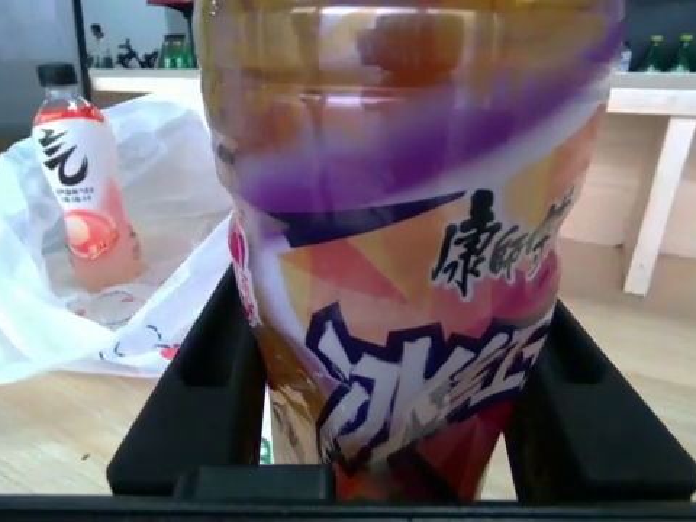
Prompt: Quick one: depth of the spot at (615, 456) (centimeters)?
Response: 6.8

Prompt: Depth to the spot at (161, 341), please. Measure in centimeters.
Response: 32.3

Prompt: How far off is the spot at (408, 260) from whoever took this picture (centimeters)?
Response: 6.4

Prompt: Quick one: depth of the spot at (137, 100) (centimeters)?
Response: 43.6

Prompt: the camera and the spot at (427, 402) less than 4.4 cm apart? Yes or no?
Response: no

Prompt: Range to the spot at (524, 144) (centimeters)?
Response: 5.9

